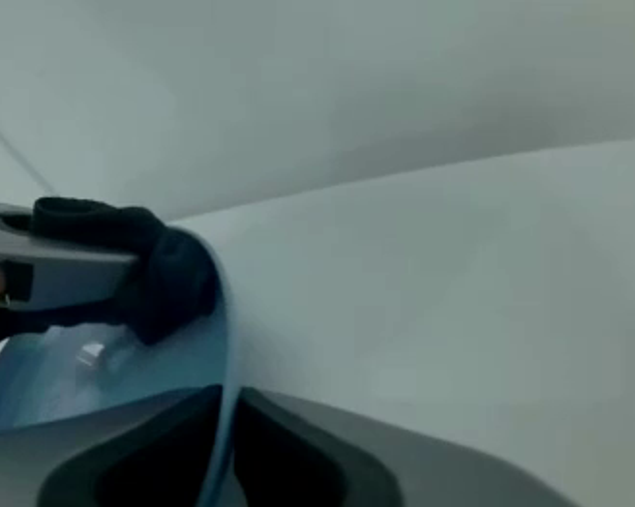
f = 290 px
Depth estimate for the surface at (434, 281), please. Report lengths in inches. 5.6 inches
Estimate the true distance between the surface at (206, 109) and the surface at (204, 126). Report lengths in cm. 2.0 centimeters
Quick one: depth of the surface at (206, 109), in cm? 25.8 centimeters
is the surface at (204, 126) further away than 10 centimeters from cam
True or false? true
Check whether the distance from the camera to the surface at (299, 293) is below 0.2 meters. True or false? true
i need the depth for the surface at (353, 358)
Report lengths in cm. 13.2 centimeters
